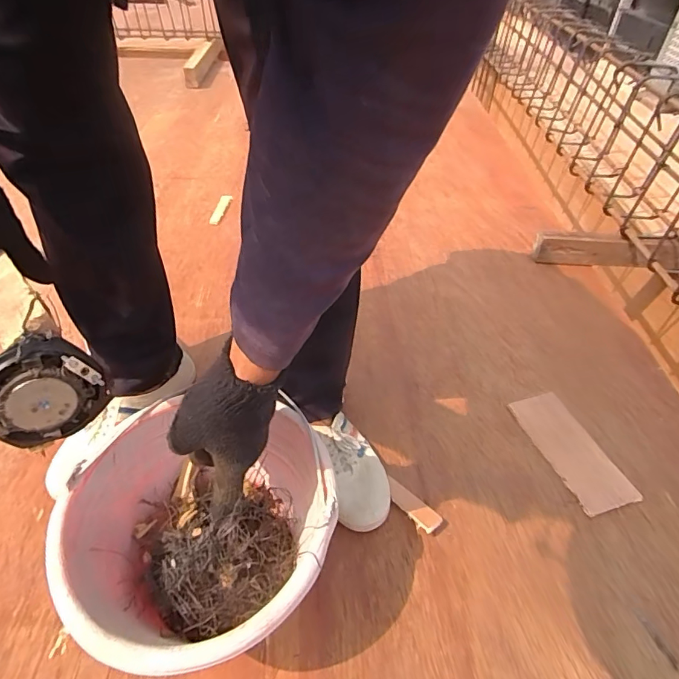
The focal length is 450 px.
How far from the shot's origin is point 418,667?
0.457 m

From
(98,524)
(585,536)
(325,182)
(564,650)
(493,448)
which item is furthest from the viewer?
(493,448)

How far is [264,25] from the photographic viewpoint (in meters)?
0.354

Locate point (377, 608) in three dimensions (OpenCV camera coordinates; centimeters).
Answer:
(4.2, 29.6, 49.2)

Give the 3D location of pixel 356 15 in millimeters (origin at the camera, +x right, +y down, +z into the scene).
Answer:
(7, -132, 182)

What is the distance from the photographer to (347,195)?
0.760 feet

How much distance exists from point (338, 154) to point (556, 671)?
0.548 m

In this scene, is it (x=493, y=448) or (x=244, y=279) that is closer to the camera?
(x=244, y=279)

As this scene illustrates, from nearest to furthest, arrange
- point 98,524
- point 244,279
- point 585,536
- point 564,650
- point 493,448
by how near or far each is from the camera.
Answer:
1. point 244,279
2. point 98,524
3. point 564,650
4. point 585,536
5. point 493,448

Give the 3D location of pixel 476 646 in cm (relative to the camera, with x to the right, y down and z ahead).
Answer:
(14.5, 32.5, 47.3)

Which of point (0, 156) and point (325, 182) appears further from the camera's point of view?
point (0, 156)

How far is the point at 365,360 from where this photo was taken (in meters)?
0.753

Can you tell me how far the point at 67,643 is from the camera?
45.6 centimetres

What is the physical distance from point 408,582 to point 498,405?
311mm

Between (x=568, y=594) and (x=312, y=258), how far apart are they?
514mm

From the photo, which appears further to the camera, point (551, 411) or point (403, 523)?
point (551, 411)

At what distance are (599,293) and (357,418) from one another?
66.0 centimetres

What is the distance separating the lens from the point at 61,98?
406 millimetres

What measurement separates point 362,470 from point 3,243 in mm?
452

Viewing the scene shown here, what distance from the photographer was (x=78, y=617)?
33.4 centimetres

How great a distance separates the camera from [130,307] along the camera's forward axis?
0.548m

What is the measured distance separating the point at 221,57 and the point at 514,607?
246.5 centimetres

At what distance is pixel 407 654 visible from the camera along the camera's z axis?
1.526 feet
